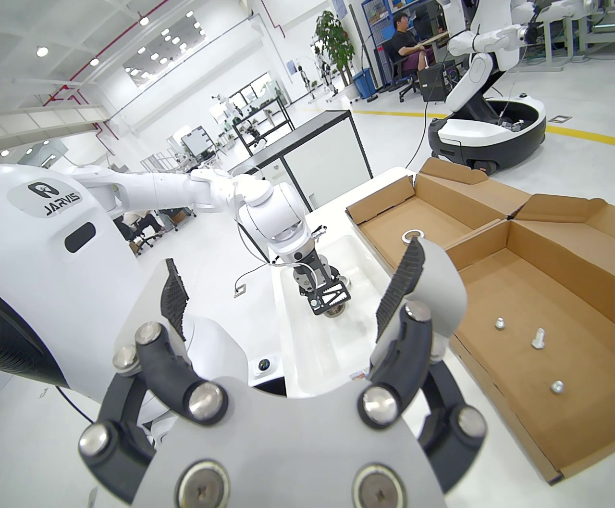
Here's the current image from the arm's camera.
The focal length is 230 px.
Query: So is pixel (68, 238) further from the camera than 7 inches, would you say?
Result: Yep.
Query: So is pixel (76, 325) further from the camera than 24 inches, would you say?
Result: Nope.
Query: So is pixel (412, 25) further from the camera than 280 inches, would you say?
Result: Nope.
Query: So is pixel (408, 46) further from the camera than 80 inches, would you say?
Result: Yep.
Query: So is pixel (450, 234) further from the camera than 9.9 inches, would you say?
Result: Yep.
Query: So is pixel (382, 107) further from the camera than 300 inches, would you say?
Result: Nope.
